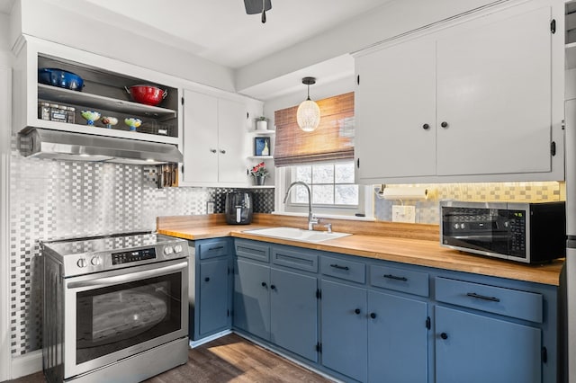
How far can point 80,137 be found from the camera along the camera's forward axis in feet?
7.53

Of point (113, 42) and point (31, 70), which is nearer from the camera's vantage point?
point (31, 70)

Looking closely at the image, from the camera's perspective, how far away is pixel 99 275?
2131 mm

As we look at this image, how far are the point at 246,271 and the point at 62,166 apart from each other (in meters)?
1.61

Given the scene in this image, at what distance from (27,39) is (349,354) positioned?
285 centimetres

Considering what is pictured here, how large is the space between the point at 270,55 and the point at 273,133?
827 millimetres

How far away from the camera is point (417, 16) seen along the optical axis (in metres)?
2.14

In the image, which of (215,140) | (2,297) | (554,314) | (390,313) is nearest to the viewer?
(554,314)

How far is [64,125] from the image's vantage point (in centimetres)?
230

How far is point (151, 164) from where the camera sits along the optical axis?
3.08 metres

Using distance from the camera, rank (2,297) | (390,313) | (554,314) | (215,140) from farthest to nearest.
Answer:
(215,140) > (2,297) > (390,313) > (554,314)

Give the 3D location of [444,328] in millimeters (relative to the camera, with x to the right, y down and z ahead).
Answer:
(790, 694, 1726)

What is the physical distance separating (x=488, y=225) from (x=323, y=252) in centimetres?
98

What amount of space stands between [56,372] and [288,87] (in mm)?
2799

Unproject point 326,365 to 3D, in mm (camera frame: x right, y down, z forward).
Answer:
(256, 1167, 2285)

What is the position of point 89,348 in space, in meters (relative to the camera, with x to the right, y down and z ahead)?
(-1.22, 0.97, 2.10)

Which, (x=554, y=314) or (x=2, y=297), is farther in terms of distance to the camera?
(x=2, y=297)

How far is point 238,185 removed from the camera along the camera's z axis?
11.3ft

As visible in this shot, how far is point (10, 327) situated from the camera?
2.35 m

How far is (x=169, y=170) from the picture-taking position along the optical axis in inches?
118

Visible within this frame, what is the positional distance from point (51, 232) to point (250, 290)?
155 centimetres

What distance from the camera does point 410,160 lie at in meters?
2.20
